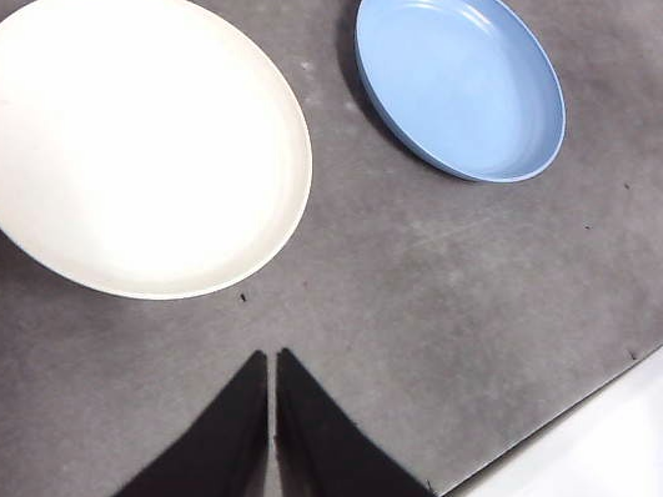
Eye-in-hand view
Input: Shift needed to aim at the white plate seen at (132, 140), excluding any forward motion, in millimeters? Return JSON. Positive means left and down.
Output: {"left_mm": 87, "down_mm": -1}
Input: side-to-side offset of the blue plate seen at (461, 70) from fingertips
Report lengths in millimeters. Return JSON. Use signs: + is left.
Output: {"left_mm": -159}
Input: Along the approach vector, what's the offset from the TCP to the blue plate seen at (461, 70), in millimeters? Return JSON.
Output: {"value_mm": 397}
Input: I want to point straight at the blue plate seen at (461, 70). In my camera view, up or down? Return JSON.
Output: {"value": "up"}
